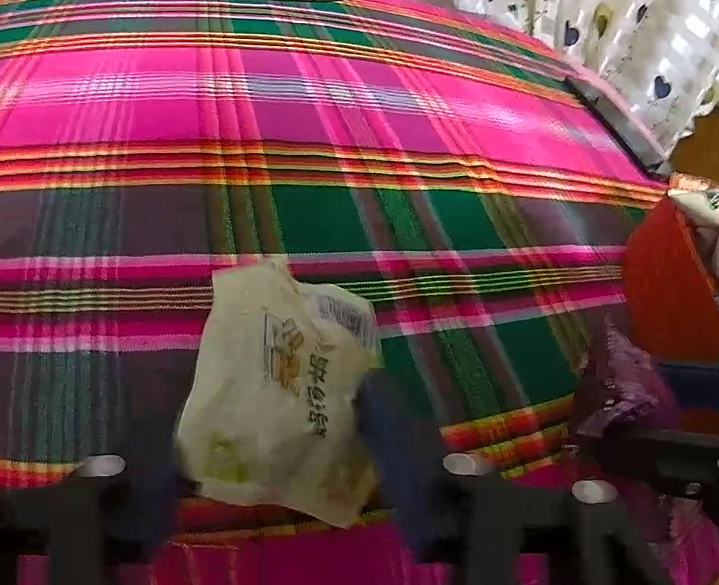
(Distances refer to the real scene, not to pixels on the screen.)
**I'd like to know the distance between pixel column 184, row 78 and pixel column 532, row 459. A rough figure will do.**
25 cm

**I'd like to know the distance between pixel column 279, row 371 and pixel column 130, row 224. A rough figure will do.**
9 cm

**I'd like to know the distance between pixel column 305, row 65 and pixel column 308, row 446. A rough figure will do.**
25 cm

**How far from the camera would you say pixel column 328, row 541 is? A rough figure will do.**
11 cm

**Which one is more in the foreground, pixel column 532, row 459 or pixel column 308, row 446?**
pixel column 308, row 446

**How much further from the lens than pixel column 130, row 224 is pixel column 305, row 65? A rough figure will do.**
11 cm

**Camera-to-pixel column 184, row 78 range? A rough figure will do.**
22 cm

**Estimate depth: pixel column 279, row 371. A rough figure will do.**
11 cm

